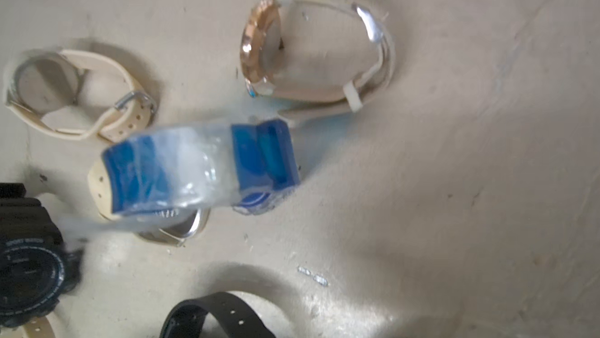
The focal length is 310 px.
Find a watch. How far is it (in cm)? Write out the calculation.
Location: (334, 99)
Edges: (241, 68), (390, 37)
Apparent size = √((390 − 241)² + (68 − 37)²) = 152 px
True size ≈ 6.2 cm
Distance from the camera = focal length × true size / apparent size = 310 × 6.2 / 152 = 12.6 cm
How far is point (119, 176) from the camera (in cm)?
9.0
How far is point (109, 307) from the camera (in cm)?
19.6
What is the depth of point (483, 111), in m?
0.130
